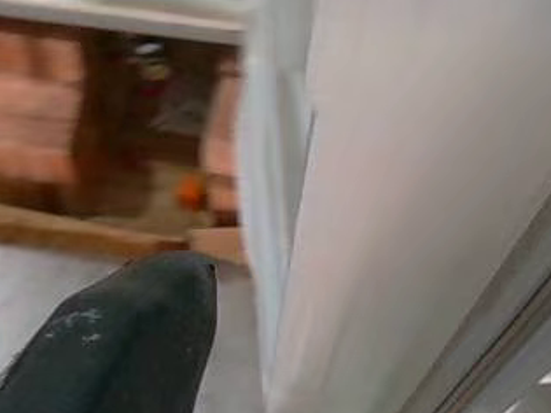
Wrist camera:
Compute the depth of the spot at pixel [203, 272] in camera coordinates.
The spot at pixel [203, 272] is at a depth of 9.6 centimetres.
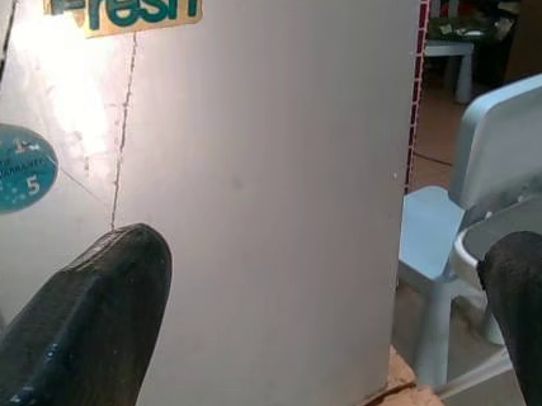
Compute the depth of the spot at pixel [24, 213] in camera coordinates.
The spot at pixel [24, 213] is at a depth of 41.1 centimetres.
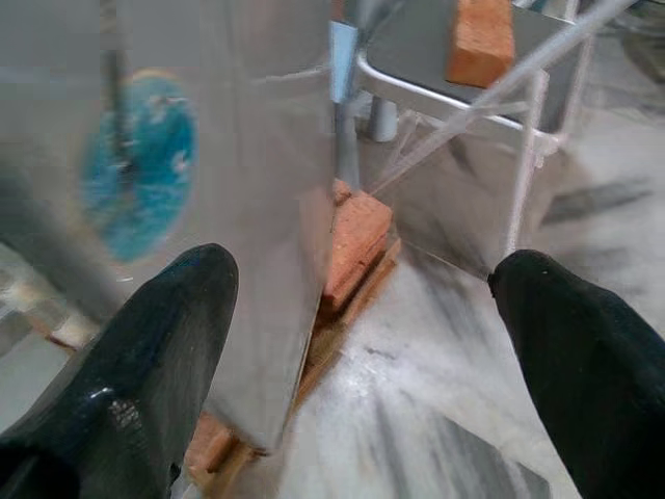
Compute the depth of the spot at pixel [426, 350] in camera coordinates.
The spot at pixel [426, 350] is at a depth of 86.3 centimetres.
